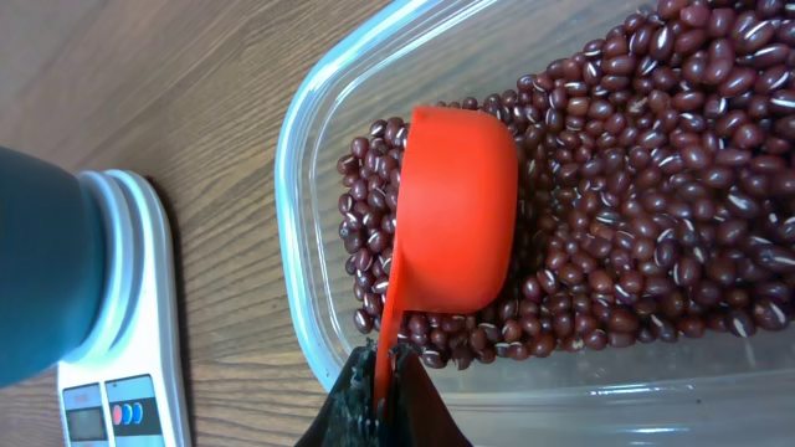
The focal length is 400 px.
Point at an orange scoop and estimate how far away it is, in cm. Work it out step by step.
Location: (456, 199)
Edges: (392, 255), (505, 270)
Size in pixels = sqrt((505 - 392)^2 + (270 - 255)^2) = 114 px
True size: about 2.9 cm
Distance from the camera = focal length * true size / size in pixels = 400 * 2.9 / 114 = 10.2 cm
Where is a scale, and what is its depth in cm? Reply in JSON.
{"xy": [119, 374], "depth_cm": 28.0}
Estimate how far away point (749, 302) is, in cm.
9.5
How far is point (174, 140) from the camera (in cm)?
31.3
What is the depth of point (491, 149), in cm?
10.0
